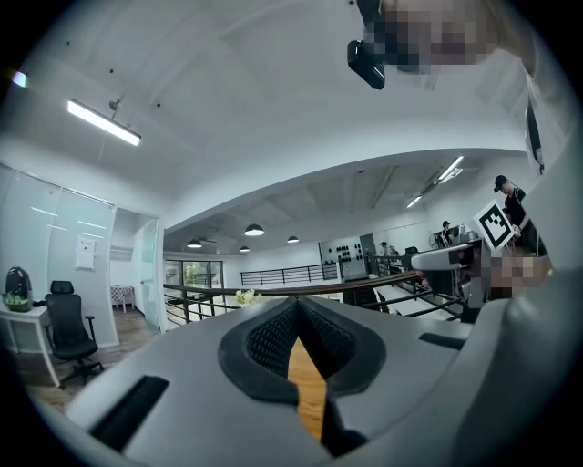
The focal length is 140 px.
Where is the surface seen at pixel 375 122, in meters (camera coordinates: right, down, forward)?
(1.007, -1.322, 1.249)

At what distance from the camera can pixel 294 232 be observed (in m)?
7.82

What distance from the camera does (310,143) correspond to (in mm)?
1492

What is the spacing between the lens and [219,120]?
6.258 ft

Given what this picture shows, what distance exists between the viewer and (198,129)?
192.0cm

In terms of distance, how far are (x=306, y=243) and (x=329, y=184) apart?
383.4 centimetres

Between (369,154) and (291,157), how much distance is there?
87.5cm

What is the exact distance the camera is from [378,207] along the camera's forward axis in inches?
260.72

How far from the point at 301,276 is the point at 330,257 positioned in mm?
1977

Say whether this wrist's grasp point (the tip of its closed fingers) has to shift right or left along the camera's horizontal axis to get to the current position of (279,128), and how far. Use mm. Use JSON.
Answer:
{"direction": "left", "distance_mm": 200}

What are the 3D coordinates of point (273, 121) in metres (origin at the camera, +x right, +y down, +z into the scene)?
(-0.291, -1.733, 1.814)

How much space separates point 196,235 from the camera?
5493 millimetres

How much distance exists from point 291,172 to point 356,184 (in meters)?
4.09

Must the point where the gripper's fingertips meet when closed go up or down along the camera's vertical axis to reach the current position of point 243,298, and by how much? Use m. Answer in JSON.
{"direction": "down", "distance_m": 0.428}

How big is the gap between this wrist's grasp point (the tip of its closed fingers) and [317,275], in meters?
7.76

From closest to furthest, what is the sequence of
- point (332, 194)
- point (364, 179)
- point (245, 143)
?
1. point (245, 143)
2. point (364, 179)
3. point (332, 194)

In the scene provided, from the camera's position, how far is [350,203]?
246.79 inches

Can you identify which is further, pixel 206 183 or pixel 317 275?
pixel 317 275

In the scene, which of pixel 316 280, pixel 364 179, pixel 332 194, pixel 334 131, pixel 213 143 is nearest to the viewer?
pixel 334 131

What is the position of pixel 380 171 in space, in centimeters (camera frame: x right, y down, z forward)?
(288.3, -197.1, 385.6)

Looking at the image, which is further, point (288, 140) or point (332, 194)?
point (332, 194)

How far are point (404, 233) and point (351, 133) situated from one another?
23.337 feet

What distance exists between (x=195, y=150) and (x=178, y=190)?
967 millimetres

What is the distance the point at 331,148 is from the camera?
1382mm

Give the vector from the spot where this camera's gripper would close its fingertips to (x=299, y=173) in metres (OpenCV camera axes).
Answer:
(0.069, -0.698, 1.342)

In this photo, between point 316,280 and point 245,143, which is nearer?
point 245,143

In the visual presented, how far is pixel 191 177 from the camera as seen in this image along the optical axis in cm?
234.7
